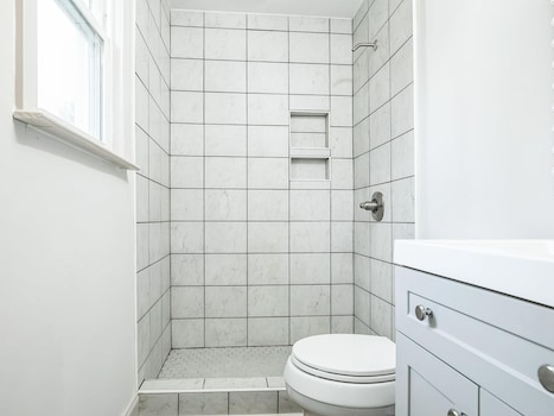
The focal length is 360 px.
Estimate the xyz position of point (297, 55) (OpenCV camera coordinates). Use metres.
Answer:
(0.13, -1.00, 2.37)

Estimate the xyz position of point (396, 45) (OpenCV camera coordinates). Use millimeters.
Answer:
(577, -786, 1763)

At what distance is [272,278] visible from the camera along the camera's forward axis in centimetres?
236

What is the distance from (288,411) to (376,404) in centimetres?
70

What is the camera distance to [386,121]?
188 cm

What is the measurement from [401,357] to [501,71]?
2.96 ft

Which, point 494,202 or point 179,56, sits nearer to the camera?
point 494,202

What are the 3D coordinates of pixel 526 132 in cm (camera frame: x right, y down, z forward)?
(70, -21, 105)

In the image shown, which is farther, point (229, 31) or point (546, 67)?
point (229, 31)

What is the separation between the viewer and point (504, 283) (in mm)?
587

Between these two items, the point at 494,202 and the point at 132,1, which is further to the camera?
the point at 132,1

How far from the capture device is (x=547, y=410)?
1.66ft

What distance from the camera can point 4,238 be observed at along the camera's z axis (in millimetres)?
674

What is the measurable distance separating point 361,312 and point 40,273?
1.85m

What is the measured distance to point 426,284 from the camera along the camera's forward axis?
826 mm

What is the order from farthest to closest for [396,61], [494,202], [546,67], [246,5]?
[246,5] > [396,61] > [494,202] > [546,67]

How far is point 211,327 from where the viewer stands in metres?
2.31

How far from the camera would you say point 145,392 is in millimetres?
1607

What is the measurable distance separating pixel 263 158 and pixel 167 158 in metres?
0.60

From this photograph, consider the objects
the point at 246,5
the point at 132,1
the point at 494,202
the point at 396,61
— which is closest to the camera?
the point at 494,202

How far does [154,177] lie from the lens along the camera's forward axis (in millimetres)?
1871

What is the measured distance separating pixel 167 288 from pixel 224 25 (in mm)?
1694

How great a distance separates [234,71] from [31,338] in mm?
1950
